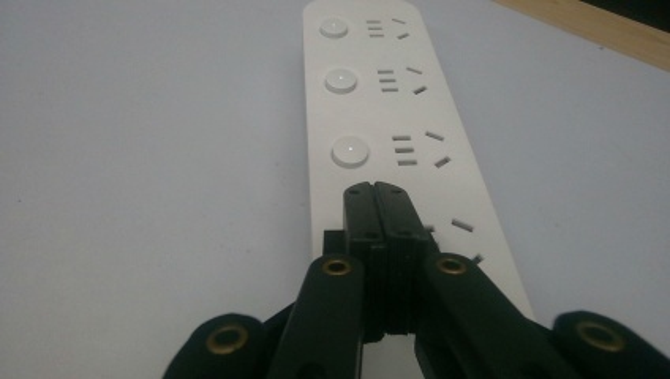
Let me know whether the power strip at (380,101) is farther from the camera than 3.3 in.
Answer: yes
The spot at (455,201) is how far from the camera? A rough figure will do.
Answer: Somewhere near 5 in.
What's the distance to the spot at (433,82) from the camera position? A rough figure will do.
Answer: About 6 in from the camera.
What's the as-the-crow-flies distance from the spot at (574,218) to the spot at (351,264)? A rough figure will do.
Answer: Around 6 in, point to point.
